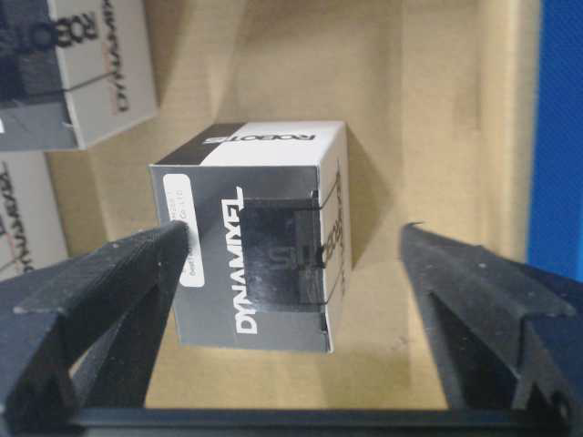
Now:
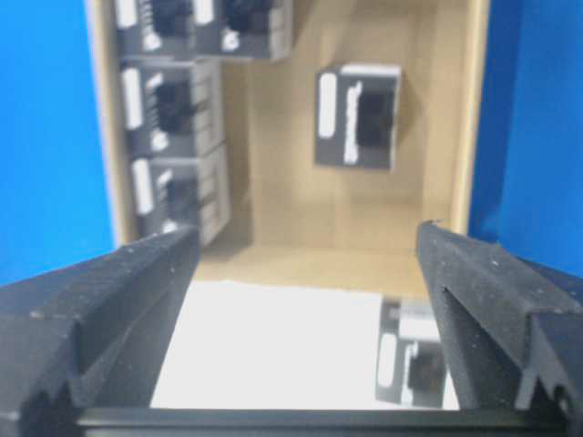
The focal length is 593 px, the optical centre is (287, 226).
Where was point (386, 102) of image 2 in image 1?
[301, 220]
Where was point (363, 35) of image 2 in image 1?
[272, 71]
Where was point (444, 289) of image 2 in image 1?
on the gripper
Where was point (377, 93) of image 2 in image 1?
[279, 205]
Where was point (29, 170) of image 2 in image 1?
out of view
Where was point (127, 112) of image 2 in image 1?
out of view
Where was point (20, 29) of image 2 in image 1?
out of view
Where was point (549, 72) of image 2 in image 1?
out of view
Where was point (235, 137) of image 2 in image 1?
hidden
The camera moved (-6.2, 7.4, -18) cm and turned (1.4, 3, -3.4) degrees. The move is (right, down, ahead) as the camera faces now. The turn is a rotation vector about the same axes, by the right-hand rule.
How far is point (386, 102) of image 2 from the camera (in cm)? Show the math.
Same point in image 1: (301, 220)
Lens distortion: small
Corrected for the turn = (301, 220) rotated by (-1.4, -3, 3.4) degrees = (270, 234)
Parallax in y = 234 - 102 = 132 px
Pixels from centre = 234 - 226 = 8 px
Depth = (focal length · move down - pixels from centre · move ahead) / parallax = (593 · 7.4 - 8 · (-18)) / 132 = (4388.2 - (-144)) / 132 = 4532.2 / 132 = 34.3 cm
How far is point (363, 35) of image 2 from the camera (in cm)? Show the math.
Same point in image 1: (272, 71)
Lens distortion: small
Corrected for the turn = (272, 71) rotated by (-1.4, -3, 3.4) degrees = (250, 85)
Parallax in x = 250 - 363 = -113 px
Pixels from centre = 250 - 287 = -37 px
Depth = (focal length · move right - pixels from centre · move ahead) / parallax = (593 · (-6.2) - (-37) · (-18)) / (-113) = (-3676.6 - 666) / (-113) = -4342.6 / (-113) = 38.4 cm
